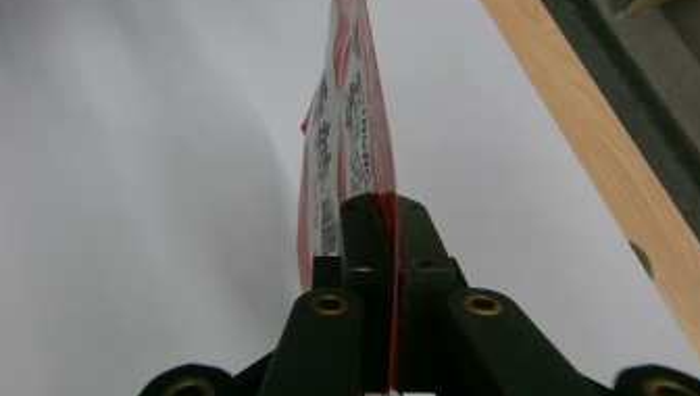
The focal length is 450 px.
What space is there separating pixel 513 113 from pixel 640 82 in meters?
1.127

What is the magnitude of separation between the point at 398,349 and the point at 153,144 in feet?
1.015

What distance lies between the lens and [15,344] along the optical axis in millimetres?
278

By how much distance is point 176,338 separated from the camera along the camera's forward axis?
29.7 centimetres

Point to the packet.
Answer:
(346,140)

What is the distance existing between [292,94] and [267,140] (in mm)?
47

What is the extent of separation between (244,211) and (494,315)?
0.283 m

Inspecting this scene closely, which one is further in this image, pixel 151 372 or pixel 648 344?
pixel 648 344

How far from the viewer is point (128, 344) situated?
290 mm

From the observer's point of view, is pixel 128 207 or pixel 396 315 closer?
pixel 396 315

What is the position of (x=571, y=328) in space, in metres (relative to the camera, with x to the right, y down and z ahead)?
(0.171, 0.101, 0.352)

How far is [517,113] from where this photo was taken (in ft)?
1.341

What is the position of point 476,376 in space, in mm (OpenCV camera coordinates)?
(17, 24, 61)

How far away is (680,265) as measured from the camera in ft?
1.355

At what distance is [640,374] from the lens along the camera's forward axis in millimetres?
59

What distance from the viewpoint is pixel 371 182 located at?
0.107 metres

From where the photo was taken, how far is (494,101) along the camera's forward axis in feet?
1.341
